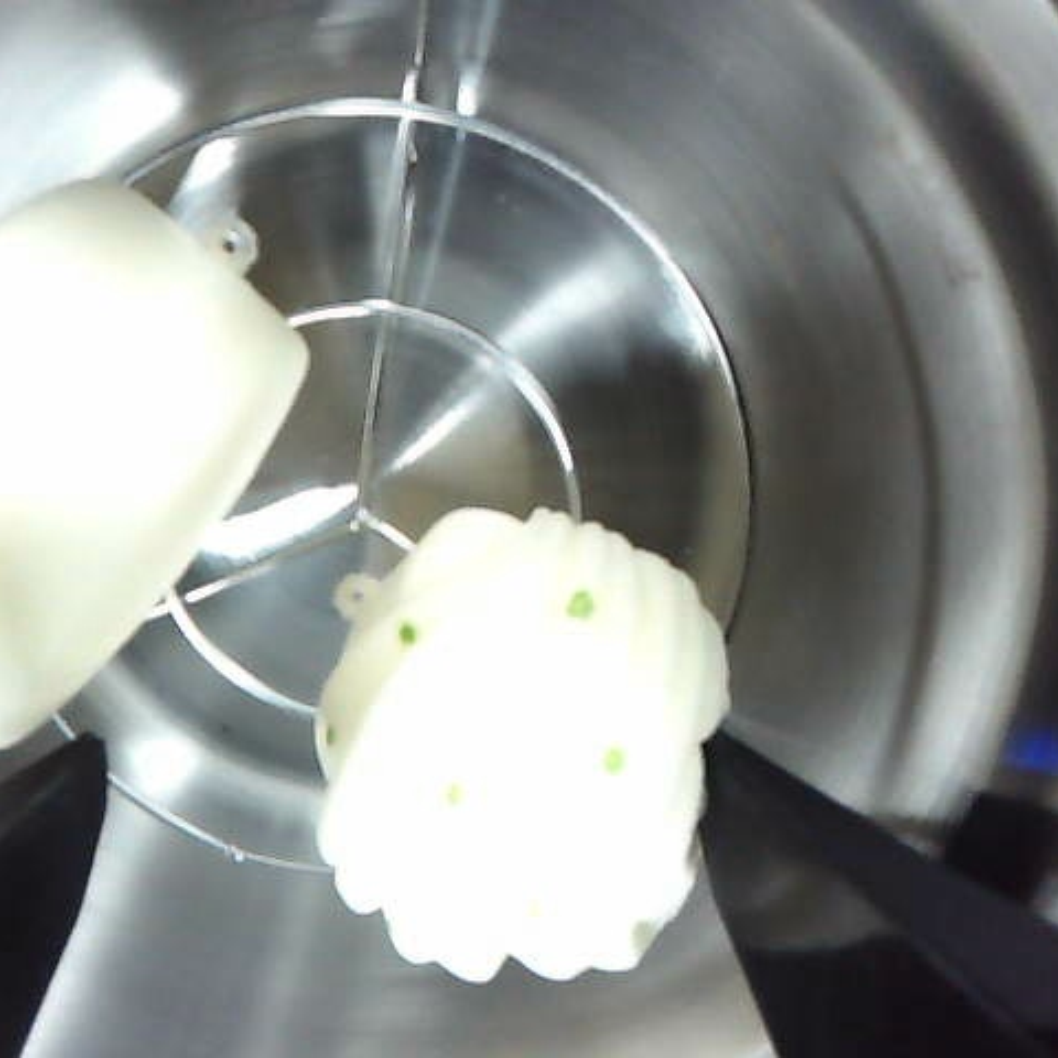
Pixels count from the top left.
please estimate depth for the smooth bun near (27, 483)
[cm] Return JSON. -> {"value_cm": 9.7}
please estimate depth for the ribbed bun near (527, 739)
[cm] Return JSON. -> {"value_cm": 10.9}
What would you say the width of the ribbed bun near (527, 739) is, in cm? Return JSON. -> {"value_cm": 4.6}
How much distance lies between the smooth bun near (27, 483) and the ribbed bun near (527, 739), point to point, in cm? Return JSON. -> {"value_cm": 5.9}
